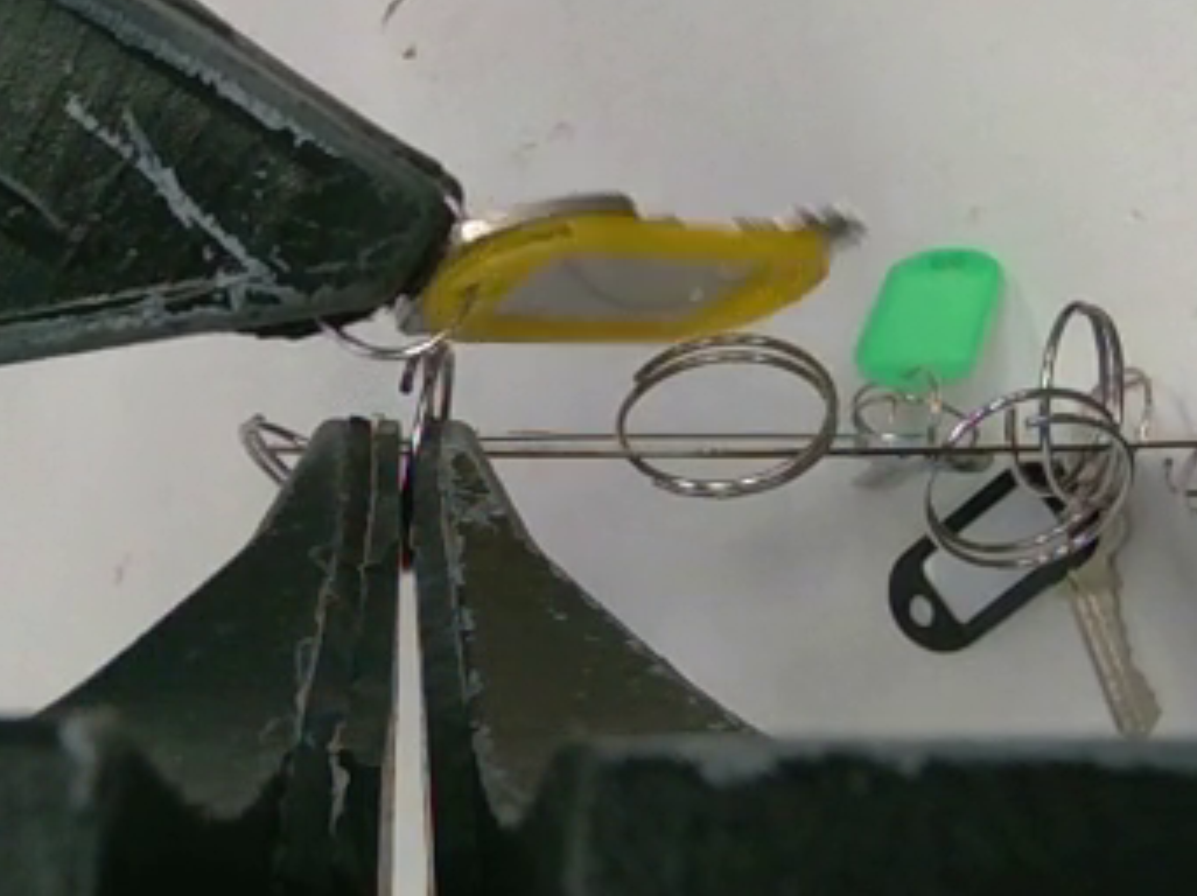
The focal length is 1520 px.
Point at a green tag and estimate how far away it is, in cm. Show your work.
Location: (929, 320)
Edges: (909, 378), (952, 248)
Size in pixels = sqrt((952 - 909)**2 + (378 - 248)**2) = 137 px
Actual size ~ 2.8 cm
Depth = focal length * actual size / size in pixels = 1520 * 2.8 / 137 = 31.1 cm
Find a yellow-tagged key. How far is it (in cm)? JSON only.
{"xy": [579, 267], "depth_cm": 15.0}
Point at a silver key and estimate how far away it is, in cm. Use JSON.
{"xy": [1093, 582], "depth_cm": 29.3}
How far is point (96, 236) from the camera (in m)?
0.153
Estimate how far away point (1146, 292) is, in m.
0.289
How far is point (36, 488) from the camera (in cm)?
58.1
